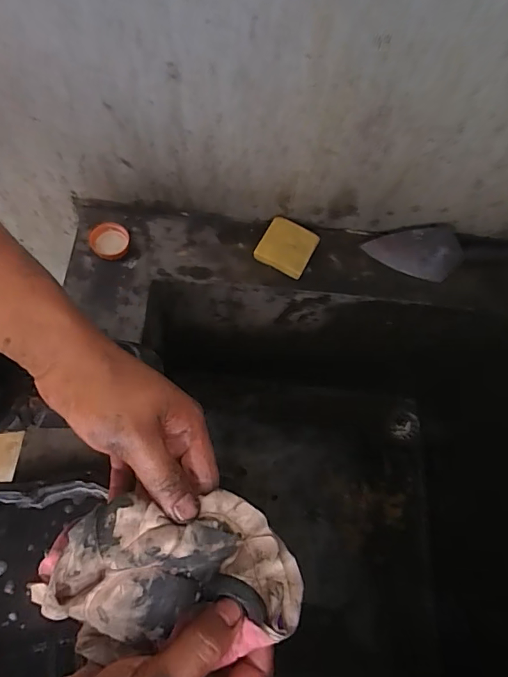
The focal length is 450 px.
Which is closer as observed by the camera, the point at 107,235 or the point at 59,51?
the point at 59,51

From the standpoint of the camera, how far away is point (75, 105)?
1.705 ft

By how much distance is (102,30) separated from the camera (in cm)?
43.5

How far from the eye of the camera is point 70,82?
492mm

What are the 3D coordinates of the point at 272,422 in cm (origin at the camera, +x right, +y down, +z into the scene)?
(4.6, 20.9, 113.4)

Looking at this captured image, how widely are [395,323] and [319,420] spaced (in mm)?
442

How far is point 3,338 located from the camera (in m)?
0.27

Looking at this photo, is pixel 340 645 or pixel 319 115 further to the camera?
pixel 340 645

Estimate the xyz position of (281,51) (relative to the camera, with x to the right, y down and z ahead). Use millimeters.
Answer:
(26, -280, 442)

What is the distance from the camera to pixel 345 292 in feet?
2.20

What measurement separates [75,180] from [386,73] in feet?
1.41

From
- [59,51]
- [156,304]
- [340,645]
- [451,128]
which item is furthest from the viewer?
[340,645]

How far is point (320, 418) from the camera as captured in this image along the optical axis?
1125mm

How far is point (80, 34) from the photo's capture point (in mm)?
441

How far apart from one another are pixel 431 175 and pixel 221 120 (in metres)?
0.27

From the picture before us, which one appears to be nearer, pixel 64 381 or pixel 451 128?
pixel 64 381

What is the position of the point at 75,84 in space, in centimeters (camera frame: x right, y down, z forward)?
(-19.4, -27.6, 49.3)

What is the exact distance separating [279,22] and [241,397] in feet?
2.71

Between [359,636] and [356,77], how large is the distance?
961mm

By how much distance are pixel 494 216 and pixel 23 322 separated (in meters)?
0.63

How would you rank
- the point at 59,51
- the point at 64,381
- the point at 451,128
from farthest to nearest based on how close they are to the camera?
the point at 451,128 → the point at 59,51 → the point at 64,381

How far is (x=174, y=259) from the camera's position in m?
0.67

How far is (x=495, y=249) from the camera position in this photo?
68.2 centimetres
